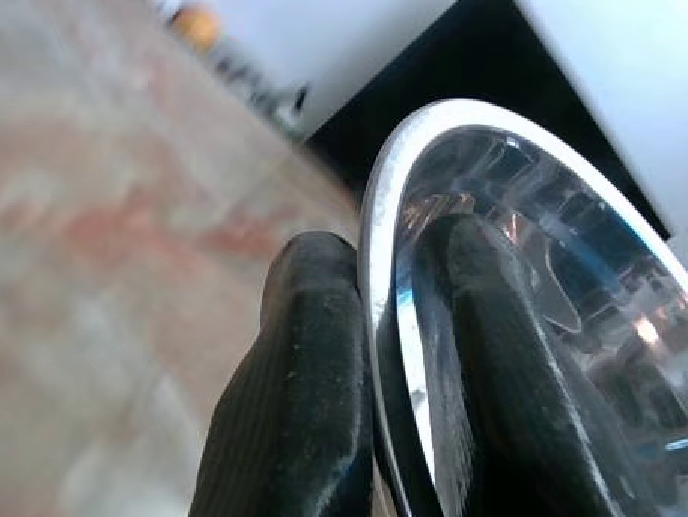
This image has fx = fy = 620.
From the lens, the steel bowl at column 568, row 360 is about 2.6 inches away.
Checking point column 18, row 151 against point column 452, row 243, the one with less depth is point column 452, row 243.
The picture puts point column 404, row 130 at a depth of 4.5 inches.
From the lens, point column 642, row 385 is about 7.0 inches away.
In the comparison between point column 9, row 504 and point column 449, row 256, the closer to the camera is point column 449, row 256.
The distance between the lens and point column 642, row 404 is 7.0 inches.
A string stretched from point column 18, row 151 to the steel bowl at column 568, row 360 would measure 14.0 inches.
